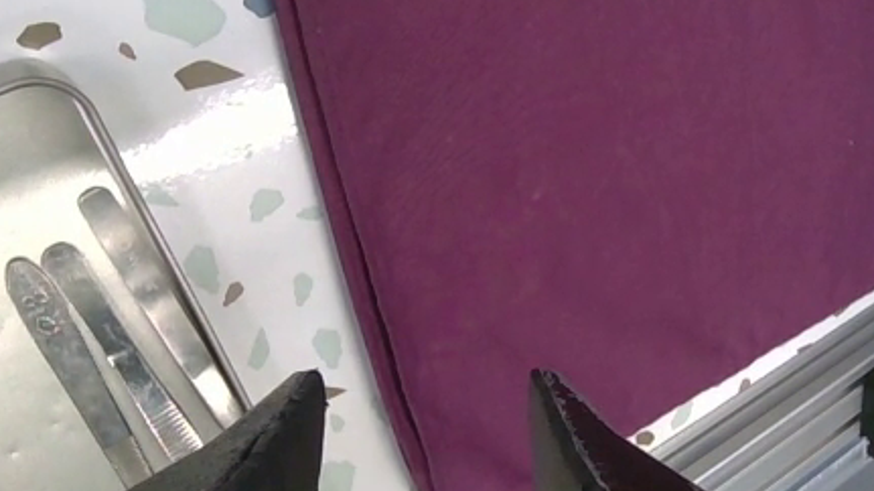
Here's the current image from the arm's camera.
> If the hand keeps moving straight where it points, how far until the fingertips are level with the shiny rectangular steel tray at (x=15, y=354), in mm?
46 millimetres in the pointing direction.
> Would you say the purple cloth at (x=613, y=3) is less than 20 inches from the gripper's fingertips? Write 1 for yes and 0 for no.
1
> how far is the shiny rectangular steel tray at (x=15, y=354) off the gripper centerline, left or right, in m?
0.121 metres to the left.
